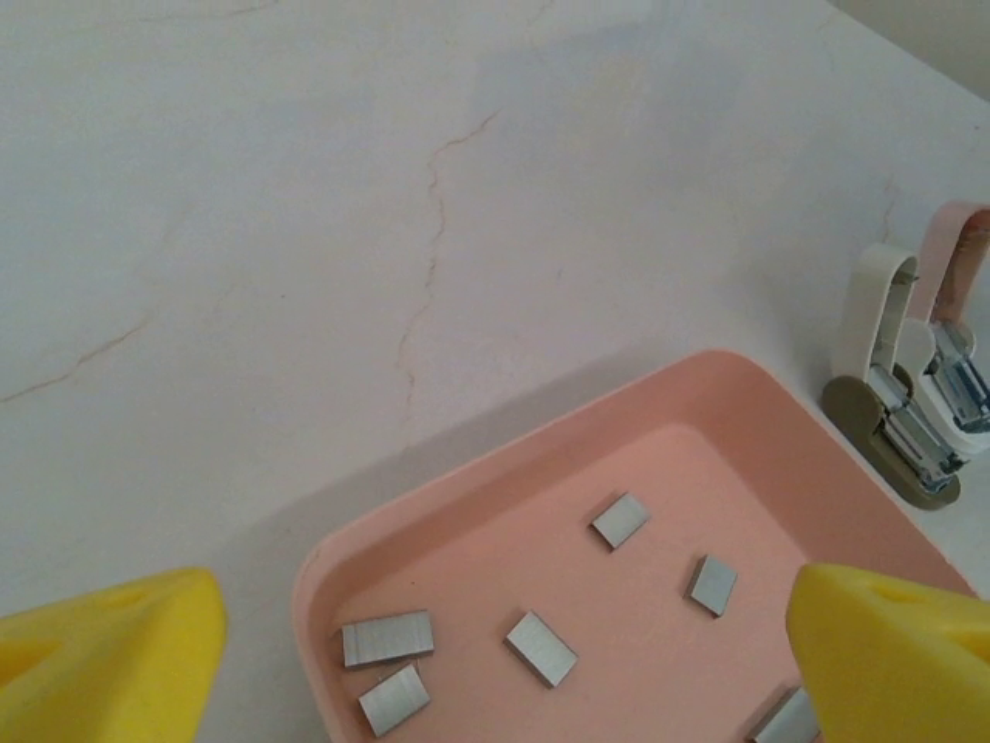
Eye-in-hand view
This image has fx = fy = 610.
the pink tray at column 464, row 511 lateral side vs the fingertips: left
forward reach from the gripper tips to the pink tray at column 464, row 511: 90 millimeters
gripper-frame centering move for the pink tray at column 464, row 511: left by 12 millimeters and down by 55 millimeters
